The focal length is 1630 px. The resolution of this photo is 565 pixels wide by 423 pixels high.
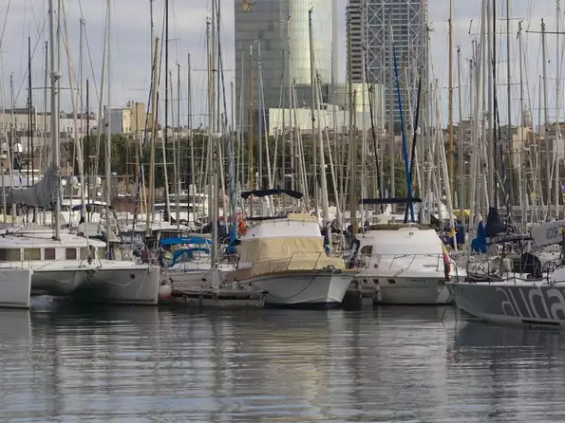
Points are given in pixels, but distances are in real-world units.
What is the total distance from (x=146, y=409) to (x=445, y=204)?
45.4 meters

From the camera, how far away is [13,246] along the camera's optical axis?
5699cm

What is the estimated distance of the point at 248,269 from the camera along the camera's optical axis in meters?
58.0

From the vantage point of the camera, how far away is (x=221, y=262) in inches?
2674

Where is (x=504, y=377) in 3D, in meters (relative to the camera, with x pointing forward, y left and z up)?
(32.72, -4.39, -3.27)

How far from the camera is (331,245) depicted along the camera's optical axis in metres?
72.7

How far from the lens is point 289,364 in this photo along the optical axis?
35.8m

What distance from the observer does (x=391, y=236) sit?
58.3 meters

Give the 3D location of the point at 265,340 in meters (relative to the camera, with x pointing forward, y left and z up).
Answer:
(42.85, 0.45, -3.37)

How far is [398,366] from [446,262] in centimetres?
2219

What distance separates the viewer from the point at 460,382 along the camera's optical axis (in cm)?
3174

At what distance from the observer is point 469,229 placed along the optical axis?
212ft

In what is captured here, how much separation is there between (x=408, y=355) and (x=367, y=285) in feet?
63.6

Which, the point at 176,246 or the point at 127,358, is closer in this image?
the point at 127,358

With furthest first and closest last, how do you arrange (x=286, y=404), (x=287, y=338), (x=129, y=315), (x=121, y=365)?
(x=129, y=315) → (x=287, y=338) → (x=121, y=365) → (x=286, y=404)

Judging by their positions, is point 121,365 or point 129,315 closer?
point 121,365

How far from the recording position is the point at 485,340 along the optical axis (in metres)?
42.1

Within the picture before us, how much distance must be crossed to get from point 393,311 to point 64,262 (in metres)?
11.4

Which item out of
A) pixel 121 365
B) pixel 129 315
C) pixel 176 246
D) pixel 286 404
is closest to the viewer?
pixel 286 404

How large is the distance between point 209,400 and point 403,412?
11.9 ft

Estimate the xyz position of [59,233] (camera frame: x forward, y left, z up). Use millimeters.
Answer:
(57546, 7870, -789)

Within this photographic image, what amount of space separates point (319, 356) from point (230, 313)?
1753 centimetres

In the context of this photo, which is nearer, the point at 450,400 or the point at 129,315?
the point at 450,400
